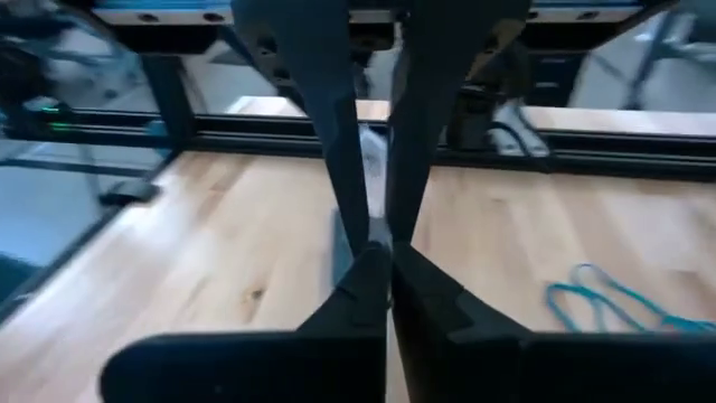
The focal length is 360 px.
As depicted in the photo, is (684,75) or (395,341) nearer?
(395,341)

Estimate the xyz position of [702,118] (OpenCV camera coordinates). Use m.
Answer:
(0.482, -0.113, 0.502)

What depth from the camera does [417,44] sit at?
0.316 ft

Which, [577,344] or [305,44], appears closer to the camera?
[577,344]

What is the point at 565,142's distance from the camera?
1.413 feet

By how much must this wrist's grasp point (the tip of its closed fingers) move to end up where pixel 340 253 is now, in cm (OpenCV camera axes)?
(-2.5, 2.9, 20.9)

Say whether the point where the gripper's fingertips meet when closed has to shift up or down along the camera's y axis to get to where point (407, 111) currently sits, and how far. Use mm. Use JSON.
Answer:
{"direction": "up", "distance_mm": 44}

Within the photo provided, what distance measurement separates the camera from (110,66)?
2403mm

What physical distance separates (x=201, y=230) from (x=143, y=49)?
24.4 cm

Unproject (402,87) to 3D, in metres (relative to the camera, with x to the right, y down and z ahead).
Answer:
(0.013, -0.032, 0.104)

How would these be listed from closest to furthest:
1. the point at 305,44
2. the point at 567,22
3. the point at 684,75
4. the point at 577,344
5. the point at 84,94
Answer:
the point at 577,344 → the point at 305,44 → the point at 567,22 → the point at 684,75 → the point at 84,94

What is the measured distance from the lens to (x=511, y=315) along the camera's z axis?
265mm

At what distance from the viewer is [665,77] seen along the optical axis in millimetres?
2117

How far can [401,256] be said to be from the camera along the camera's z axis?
0.303 ft

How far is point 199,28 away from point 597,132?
47.1cm

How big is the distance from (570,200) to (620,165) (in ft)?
0.28

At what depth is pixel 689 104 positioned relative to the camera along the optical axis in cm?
206.0

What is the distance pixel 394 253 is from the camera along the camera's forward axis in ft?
0.31

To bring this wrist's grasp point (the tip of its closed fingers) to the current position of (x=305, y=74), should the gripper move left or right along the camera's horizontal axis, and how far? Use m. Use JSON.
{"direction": "left", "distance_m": 0.025}

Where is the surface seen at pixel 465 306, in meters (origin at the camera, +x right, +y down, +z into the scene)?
(0.020, 0.020, 0.068)

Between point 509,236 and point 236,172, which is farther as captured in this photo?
point 236,172

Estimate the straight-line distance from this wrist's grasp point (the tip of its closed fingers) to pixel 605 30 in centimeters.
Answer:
11.2

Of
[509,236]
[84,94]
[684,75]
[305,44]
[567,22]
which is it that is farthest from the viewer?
[84,94]

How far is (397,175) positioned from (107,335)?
0.27m

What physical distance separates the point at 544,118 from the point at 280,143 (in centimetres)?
36.9

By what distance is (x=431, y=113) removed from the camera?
0.10 m

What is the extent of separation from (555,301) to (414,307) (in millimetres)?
247
